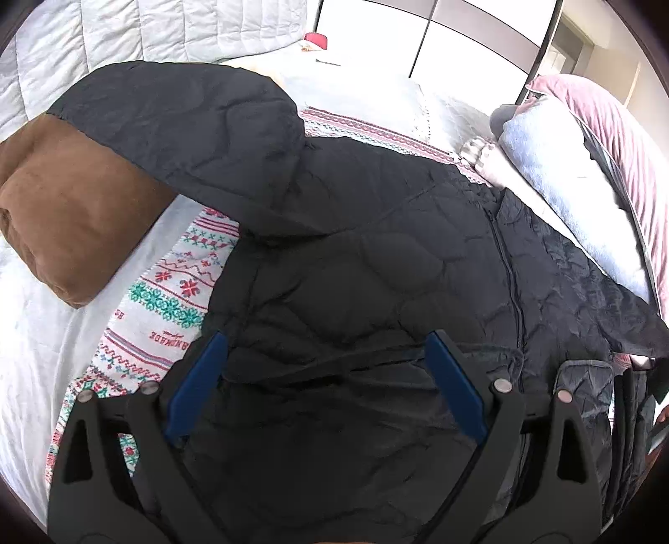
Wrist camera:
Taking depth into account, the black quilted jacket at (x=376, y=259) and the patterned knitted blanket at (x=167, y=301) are 16.7cm apart.
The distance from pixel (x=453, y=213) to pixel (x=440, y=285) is 13.1cm.
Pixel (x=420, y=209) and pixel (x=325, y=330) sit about 18.3cm from each other.
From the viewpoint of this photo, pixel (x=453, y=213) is 28.4cm away.
